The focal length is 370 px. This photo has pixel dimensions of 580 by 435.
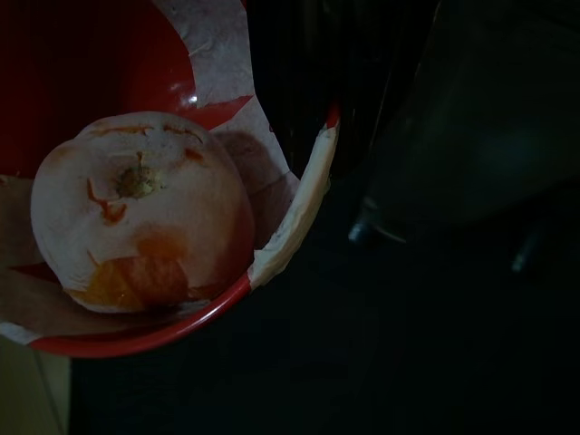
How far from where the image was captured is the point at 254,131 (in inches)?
5.27

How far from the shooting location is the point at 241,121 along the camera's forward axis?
13.9 cm

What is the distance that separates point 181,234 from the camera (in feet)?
0.38

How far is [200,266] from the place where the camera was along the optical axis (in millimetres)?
101

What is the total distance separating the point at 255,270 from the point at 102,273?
5.4 centimetres

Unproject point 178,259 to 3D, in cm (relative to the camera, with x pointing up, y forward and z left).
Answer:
(-1.3, 10.1, 3.1)

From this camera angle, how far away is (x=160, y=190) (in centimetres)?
10.3

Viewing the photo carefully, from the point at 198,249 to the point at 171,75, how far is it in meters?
0.09

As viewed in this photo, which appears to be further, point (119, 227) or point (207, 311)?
point (119, 227)

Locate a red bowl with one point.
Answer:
(110, 55)

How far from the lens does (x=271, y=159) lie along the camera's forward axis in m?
0.13

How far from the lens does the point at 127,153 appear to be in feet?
0.35

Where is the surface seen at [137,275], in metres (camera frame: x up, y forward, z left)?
(-0.018, 0.107, 0.044)

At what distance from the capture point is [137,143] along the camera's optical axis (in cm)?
11.0

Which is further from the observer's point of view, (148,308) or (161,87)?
(161,87)

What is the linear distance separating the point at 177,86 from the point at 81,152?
0.179 ft

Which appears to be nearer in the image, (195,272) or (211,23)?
(195,272)

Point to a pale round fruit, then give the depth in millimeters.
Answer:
[141,208], 107 millimeters

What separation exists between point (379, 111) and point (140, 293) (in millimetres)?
79
